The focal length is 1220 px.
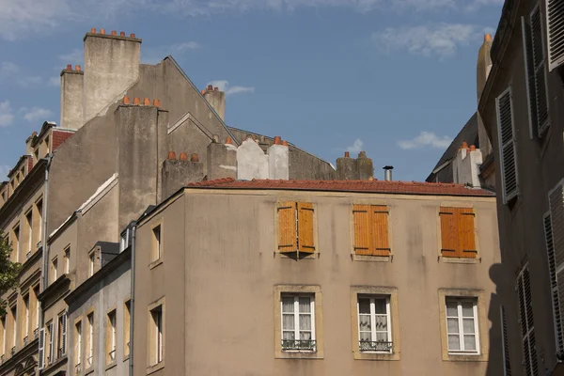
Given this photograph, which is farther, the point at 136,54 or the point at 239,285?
the point at 136,54

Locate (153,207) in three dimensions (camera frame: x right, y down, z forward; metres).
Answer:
(-3.79, 0.57, 35.97)

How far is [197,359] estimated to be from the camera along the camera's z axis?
29484mm

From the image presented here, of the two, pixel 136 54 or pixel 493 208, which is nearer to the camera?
pixel 493 208

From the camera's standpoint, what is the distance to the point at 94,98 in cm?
4675

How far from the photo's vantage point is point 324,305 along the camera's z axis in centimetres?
3019

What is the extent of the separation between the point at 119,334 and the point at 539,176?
1991 cm

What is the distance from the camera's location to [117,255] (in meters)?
37.3

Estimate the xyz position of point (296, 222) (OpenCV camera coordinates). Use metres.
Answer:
(0.37, 0.87, 30.73)

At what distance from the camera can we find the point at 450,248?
102 feet

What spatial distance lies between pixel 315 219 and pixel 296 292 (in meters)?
2.00

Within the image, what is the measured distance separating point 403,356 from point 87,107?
68.5ft

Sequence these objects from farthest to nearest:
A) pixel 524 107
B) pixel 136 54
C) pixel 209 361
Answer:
pixel 136 54 > pixel 209 361 > pixel 524 107

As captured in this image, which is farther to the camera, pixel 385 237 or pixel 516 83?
pixel 385 237

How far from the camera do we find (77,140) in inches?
1737

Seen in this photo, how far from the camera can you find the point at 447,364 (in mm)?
30219

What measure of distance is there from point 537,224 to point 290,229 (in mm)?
13669

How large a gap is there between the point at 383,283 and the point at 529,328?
12772 mm

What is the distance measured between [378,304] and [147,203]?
12962 mm

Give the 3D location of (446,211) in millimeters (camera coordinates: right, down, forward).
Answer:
(4237, 619, 31422)

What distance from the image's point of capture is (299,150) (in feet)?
144

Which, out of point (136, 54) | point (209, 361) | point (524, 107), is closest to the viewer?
point (524, 107)

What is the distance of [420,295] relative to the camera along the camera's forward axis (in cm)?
3075
